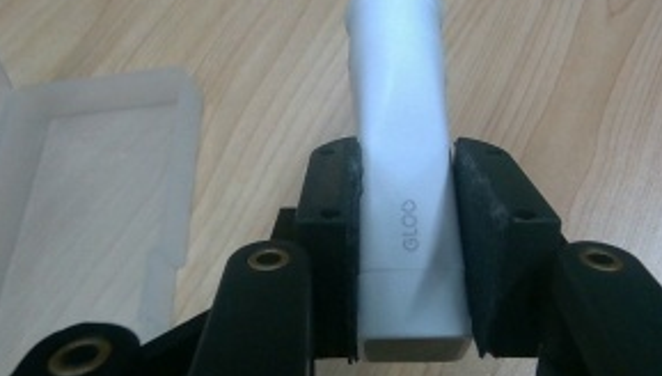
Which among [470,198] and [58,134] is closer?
[470,198]

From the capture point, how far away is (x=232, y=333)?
0.200ft

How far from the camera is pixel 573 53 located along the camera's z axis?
0.617ft

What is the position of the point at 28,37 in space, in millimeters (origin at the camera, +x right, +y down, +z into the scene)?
(-144, -72, 241)

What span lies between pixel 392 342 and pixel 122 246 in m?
0.130

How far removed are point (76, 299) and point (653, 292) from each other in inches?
6.91

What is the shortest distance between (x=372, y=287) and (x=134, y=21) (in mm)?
200

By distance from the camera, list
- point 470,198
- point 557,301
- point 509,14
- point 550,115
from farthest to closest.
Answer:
1. point 509,14
2. point 550,115
3. point 470,198
4. point 557,301

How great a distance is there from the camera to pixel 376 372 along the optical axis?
6.00 inches

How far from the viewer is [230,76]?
21.0 centimetres

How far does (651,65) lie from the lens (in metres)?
0.180

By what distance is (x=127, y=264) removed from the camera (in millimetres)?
181

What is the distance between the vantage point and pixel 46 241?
0.625ft

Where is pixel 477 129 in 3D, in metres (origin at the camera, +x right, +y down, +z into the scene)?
(0.055, -0.022, 0.181)

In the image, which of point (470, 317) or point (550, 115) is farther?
point (550, 115)

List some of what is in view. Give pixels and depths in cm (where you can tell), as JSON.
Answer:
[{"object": "white tube", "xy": [402, 175], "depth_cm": 9.9}, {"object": "clear plastic case", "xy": [14, 175]}]

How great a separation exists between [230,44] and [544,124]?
0.135 meters

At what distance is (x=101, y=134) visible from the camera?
20.8 centimetres
